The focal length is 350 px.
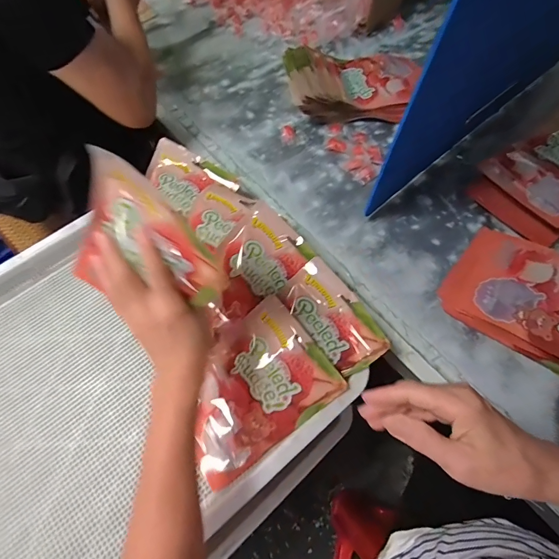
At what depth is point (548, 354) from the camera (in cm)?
45.4

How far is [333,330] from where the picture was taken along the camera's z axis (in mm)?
467

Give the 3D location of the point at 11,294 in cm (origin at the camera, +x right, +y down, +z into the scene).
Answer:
(-42.9, 2.4, 56.3)

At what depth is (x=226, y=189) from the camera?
569mm

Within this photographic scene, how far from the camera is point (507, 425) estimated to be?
0.845 feet

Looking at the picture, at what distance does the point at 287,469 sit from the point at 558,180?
63.5cm

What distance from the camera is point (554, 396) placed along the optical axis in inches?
18.29

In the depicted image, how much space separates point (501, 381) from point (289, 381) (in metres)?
0.288

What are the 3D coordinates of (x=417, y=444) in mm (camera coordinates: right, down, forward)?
(109, 130, 276)

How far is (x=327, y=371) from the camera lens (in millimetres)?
443

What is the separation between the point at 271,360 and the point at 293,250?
15.5 cm

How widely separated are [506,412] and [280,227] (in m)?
0.387

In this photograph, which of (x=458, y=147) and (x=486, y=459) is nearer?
(x=486, y=459)

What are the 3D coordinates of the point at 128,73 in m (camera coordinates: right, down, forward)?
(-0.231, -0.315, 0.539)

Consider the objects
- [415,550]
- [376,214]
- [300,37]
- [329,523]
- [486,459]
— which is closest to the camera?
[486,459]

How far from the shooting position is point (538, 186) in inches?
22.04

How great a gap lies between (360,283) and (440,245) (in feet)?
0.495

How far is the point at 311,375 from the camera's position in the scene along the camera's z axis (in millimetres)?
446

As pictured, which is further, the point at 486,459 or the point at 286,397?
the point at 286,397

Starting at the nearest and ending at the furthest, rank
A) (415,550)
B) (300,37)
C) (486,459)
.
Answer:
1. (486,459)
2. (415,550)
3. (300,37)

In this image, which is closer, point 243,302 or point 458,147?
point 243,302

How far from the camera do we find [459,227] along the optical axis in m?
0.586

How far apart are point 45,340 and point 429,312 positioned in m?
0.578
